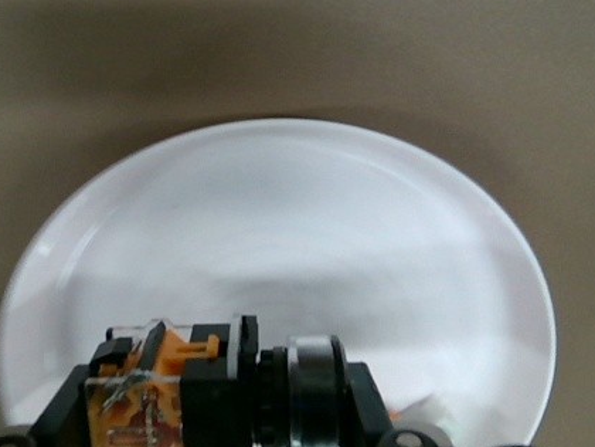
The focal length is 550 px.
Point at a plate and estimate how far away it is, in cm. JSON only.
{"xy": [318, 227], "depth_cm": 17.6}
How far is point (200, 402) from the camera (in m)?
0.129
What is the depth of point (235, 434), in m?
0.130
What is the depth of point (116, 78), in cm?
16.6
